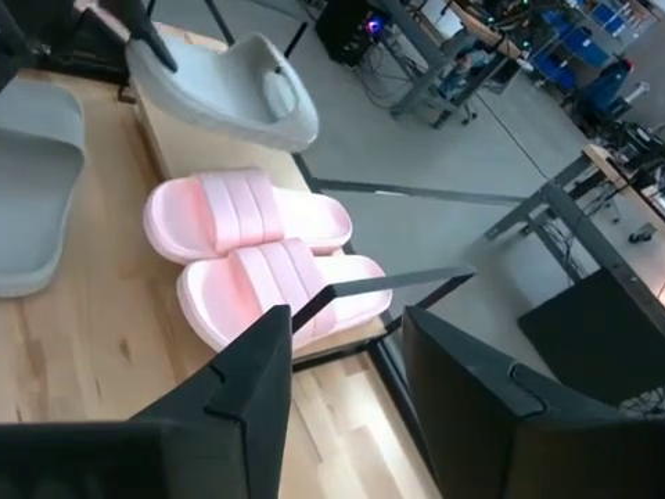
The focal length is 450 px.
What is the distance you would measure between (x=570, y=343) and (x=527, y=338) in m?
0.219

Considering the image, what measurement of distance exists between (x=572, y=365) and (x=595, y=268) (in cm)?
68.2

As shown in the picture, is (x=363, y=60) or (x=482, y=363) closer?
(x=482, y=363)

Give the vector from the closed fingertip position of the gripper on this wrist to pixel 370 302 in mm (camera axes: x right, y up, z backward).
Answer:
(35, -40, -386)

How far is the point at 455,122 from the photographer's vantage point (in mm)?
4127

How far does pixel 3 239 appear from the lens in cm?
35.6

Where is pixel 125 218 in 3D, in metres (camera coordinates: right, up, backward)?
(-0.218, 0.033, -0.467)

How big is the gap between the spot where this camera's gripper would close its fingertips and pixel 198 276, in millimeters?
301

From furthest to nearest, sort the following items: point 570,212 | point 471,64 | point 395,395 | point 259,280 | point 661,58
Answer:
point 661,58 > point 471,64 > point 570,212 > point 395,395 > point 259,280

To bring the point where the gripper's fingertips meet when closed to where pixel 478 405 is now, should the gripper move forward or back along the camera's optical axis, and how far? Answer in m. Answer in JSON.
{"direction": "back", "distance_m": 0.037}

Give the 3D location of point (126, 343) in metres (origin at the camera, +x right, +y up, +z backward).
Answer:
(-0.180, -0.082, -0.389)

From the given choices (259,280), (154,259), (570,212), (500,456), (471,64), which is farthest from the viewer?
(471,64)

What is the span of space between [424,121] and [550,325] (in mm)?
1967

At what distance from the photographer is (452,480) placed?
82mm

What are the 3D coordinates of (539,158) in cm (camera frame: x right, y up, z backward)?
(215.1, 94.5, -476.1)

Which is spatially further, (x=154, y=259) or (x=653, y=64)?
(x=653, y=64)

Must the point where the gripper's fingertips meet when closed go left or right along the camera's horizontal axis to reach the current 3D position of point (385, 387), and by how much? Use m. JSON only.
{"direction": "right", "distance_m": 0.056}

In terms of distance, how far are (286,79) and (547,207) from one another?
9.521 ft

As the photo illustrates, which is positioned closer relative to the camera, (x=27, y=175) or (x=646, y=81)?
(x=27, y=175)

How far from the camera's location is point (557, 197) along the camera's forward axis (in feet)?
8.890

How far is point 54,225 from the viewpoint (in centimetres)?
39.0

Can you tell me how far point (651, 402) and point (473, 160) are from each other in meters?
2.125

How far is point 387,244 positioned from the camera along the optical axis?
2.323 m

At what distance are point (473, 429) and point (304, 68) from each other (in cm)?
325.5

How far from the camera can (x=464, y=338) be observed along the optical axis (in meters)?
0.089

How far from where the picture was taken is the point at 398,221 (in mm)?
2520

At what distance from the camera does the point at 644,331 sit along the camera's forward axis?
214.5 centimetres
